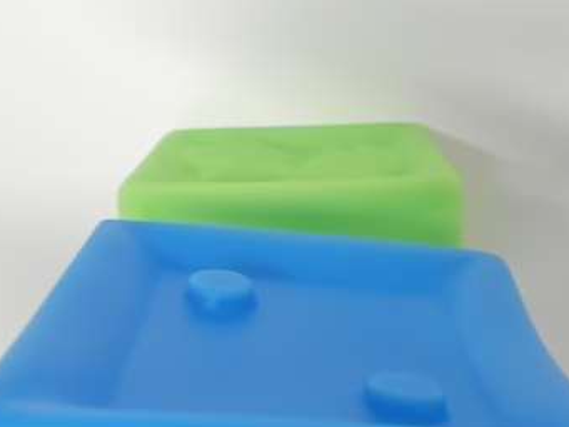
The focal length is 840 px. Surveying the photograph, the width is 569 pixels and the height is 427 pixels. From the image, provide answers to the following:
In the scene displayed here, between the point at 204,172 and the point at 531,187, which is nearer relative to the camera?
the point at 204,172

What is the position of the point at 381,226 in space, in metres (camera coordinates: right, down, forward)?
(0.015, 0.002, 0.128)

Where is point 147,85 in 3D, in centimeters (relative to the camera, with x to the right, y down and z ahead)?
(-2.8, -2.6, 17.7)

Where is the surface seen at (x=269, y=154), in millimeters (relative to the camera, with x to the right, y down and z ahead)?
(-3, -11, 153)

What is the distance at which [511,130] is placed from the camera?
17.7 cm

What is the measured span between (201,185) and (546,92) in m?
0.083

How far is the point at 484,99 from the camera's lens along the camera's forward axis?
0.576 feet

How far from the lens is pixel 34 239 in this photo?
18.6cm

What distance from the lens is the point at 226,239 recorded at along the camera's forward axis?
105 mm

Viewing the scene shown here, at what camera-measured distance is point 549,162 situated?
17.8cm

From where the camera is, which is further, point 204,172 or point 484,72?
point 484,72

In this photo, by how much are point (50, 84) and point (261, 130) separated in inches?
1.76

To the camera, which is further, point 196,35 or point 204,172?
point 196,35

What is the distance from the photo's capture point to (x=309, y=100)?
0.580 ft

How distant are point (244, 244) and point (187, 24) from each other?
0.083 meters

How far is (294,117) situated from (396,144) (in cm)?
2.8

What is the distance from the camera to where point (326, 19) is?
0.566 feet

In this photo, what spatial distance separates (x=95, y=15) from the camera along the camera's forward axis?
0.174m

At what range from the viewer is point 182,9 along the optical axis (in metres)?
0.173

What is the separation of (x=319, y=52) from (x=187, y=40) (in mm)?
27
